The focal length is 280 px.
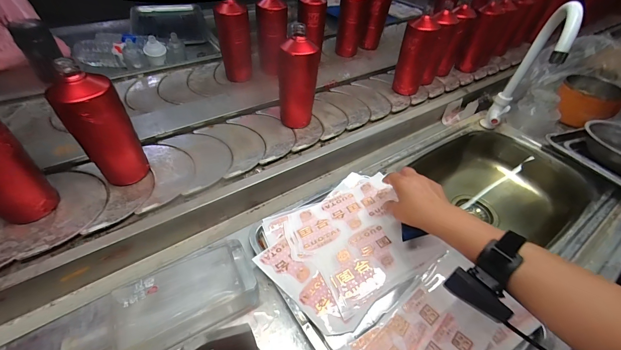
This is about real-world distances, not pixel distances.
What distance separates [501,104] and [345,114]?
38.5cm

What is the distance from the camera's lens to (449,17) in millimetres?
744

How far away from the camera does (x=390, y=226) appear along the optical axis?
0.506 meters

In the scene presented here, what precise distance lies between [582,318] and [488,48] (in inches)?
37.11

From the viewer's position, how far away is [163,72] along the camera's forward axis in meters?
0.817

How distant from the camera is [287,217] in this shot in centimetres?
50.2

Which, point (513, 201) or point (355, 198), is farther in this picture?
point (513, 201)

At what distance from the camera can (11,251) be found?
1.364 ft

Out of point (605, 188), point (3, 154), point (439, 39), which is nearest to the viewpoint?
point (3, 154)

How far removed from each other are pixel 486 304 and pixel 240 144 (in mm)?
504

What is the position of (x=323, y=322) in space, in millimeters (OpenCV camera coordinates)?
(17, 200, 385)

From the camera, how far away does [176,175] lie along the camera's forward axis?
542 millimetres

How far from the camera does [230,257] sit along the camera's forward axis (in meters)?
0.414

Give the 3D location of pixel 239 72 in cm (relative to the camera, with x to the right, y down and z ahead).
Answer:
(-19.9, -28.6, 79.3)

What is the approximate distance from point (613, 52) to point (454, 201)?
598mm

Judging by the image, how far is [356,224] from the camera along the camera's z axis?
0.505 metres

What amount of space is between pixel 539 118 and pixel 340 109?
0.513 m

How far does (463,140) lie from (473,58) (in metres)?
0.338

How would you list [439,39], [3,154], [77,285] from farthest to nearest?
[439,39] > [77,285] > [3,154]

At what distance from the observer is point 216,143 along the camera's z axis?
61.5 cm

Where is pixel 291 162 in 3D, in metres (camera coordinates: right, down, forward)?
(-0.038, -0.026, 0.577)

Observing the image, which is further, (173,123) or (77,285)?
(173,123)

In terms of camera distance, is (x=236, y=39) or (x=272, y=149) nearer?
(x=272, y=149)
